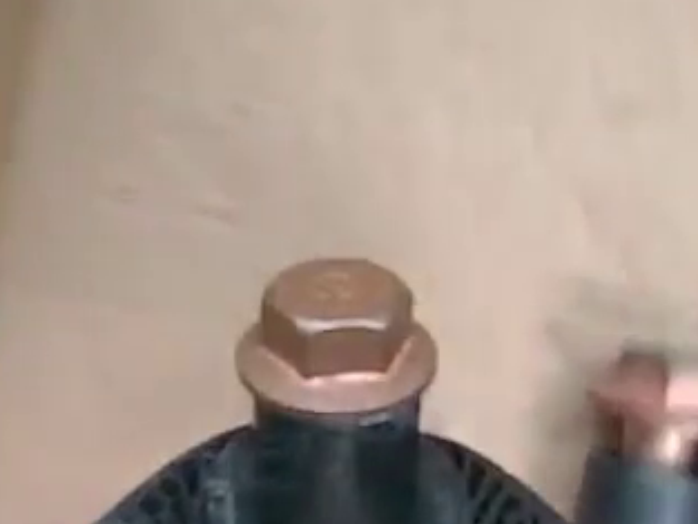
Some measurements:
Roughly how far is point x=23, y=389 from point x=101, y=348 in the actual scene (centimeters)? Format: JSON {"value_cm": 1.5}
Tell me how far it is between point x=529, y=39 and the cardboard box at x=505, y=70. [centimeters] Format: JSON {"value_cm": 0.6}
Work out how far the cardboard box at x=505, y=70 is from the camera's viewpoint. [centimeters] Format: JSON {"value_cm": 15.7}
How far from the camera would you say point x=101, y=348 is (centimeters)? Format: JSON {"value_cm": 16.9}
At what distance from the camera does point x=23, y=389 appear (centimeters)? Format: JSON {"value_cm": 17.1}
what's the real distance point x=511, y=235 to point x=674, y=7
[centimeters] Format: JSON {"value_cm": 4.3}
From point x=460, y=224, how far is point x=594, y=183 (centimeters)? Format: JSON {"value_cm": 2.2}
